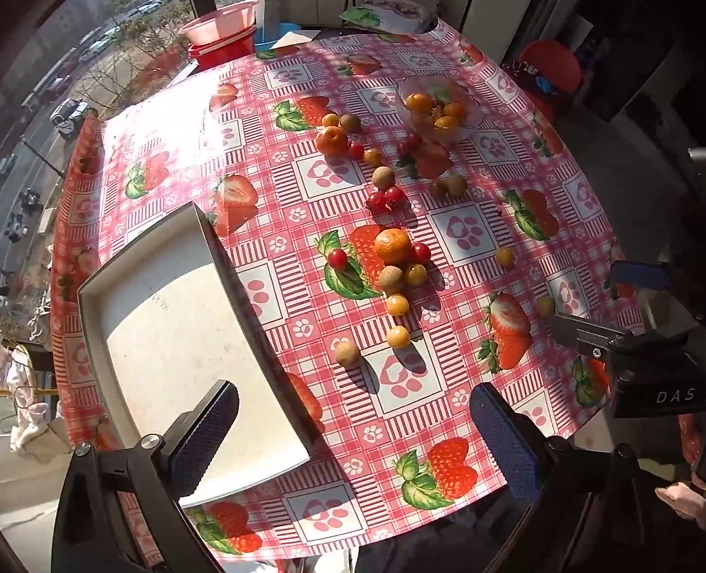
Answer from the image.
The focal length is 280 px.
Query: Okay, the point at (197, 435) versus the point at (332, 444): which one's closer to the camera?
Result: point at (197, 435)
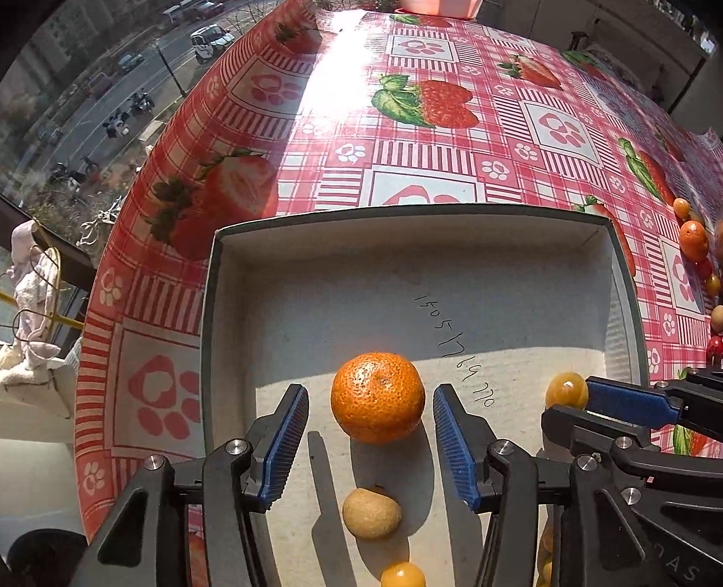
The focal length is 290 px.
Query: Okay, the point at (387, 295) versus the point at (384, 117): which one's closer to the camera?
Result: point at (387, 295)
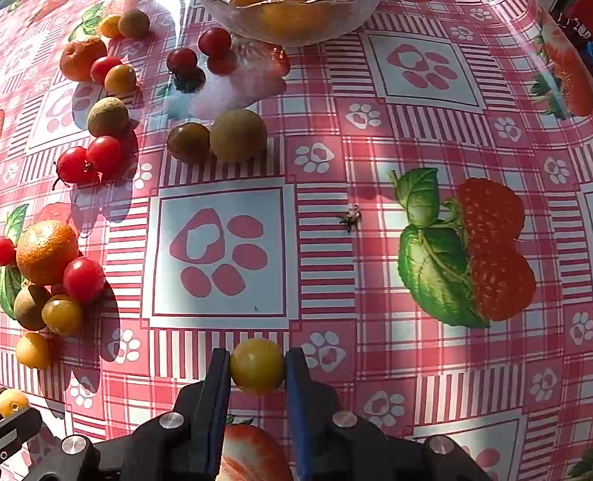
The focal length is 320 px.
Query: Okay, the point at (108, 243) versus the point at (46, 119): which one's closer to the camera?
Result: point at (108, 243)
